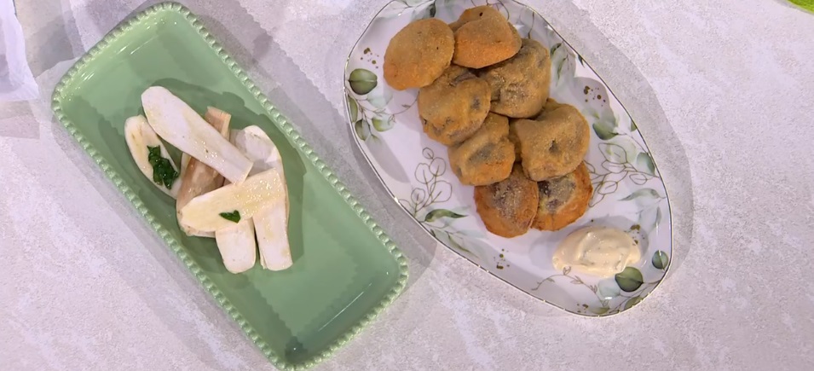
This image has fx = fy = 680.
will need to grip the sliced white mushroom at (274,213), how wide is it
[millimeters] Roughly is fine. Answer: 31 millimetres
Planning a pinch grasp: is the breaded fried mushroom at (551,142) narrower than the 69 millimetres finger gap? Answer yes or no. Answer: yes
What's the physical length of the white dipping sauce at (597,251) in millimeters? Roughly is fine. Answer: 66 millimetres
